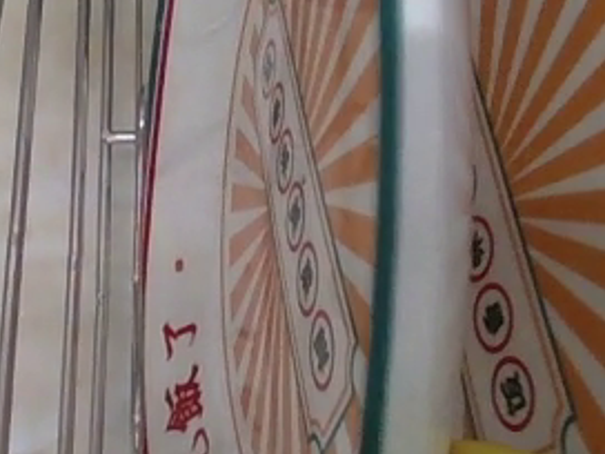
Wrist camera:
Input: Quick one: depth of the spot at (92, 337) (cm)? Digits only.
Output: 26.4
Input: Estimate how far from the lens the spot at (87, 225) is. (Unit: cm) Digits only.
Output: 27.5
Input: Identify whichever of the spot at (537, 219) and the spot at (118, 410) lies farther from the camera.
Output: spot at (118, 410)
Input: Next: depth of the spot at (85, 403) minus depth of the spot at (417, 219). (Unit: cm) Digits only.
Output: 18.5
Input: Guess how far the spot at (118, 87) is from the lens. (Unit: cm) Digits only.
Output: 29.1
